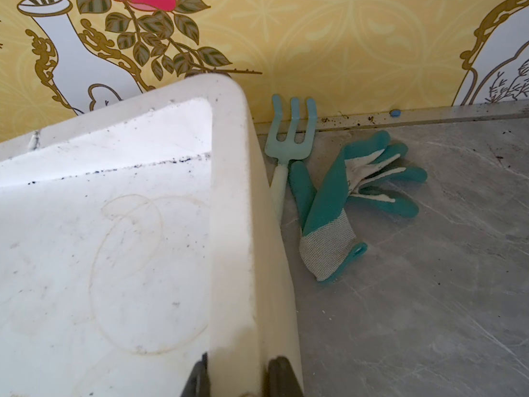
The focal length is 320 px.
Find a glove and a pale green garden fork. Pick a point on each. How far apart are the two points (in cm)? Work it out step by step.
Glove: at (331, 246), depth ≈ 34.6 cm
Pale green garden fork: at (287, 150), depth ≈ 43.4 cm
Offset in the image plane ≈ 11.1 cm
Depth offset = 43.4 - 34.6 = 8.8 cm
Distance = √(offset in the image plane² + depth offset²) = √(11.1² + 8.8²) = 14.2 cm
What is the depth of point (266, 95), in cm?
45.3
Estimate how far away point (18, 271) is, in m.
0.178
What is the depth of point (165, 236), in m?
0.151
